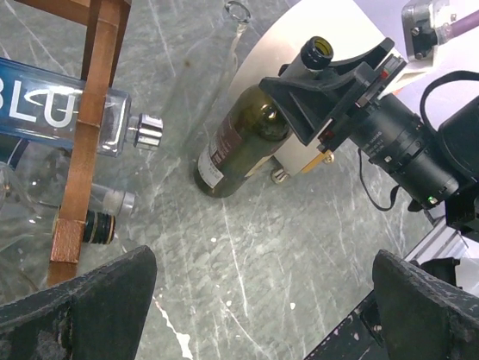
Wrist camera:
Q1. Is the wine bottle at 39,161 inside a full-height crop that spans from the image's right edge to the gripper?
a: yes b: no
A1. b: no

Q2. In the unaltered camera image, is the wine bottle at 39,161 to the left or right of the gripper?
a: right b: left
A2. b: left

